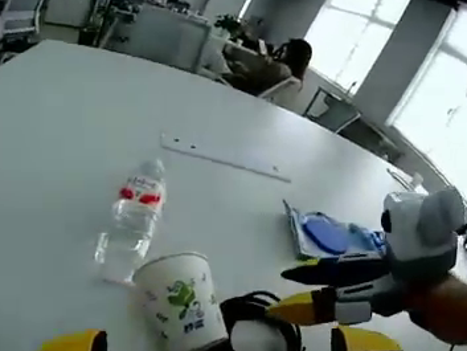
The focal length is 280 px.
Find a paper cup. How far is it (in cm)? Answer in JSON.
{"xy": [179, 306], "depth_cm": 21.6}
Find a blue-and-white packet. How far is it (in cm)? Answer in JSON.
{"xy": [328, 235], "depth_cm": 48.7}
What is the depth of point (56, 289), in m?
0.225
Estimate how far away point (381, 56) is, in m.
2.530
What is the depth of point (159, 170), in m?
0.365
